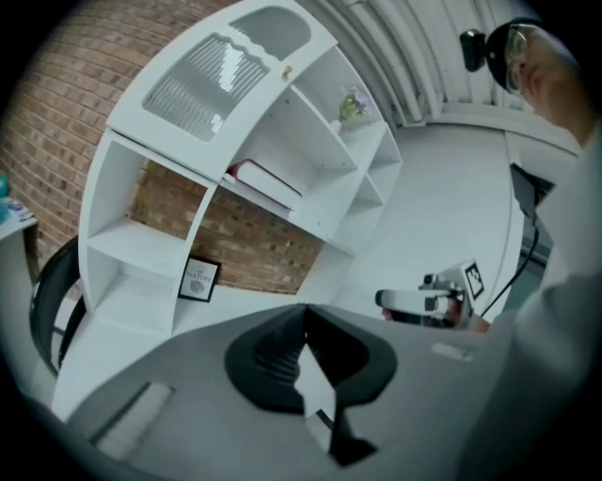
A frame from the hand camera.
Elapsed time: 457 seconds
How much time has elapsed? 457 seconds
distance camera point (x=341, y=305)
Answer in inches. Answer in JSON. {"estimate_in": 40.5}
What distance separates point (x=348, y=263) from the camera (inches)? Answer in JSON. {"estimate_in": 29.5}
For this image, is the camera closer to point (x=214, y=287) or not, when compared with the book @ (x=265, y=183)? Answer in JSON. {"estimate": false}
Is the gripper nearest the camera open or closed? It's hard to tell from this view whether the gripper is open or closed.
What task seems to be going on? Possibly handling items at a shelf
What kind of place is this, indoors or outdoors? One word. Indoors
